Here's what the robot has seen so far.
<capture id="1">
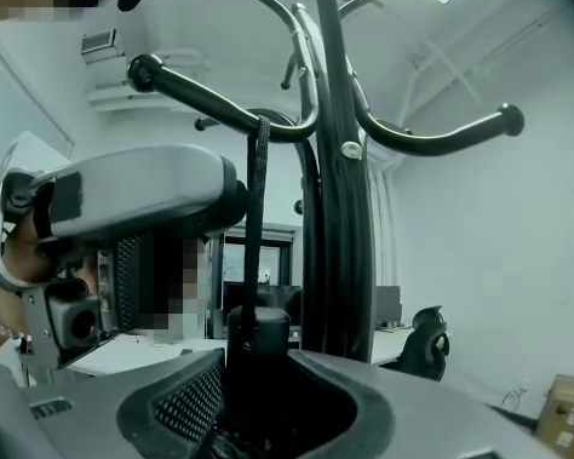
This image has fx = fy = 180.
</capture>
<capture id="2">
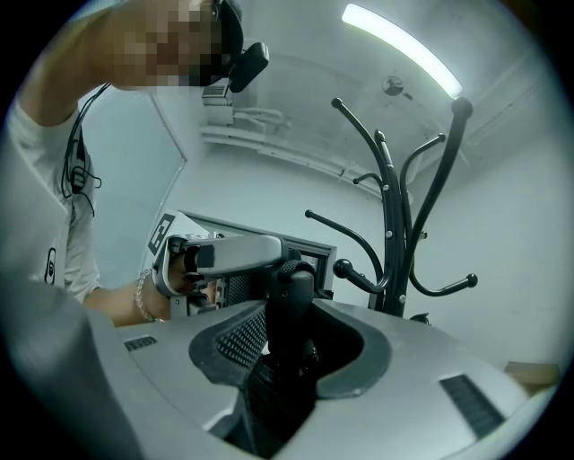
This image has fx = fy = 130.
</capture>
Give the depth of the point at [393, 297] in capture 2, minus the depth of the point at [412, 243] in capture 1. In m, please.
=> -2.039 m.
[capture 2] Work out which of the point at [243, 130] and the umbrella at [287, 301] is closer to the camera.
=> The umbrella at [287, 301].
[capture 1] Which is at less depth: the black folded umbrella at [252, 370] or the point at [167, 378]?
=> The point at [167, 378].
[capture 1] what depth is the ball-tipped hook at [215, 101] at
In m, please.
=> Around 0.085 m.
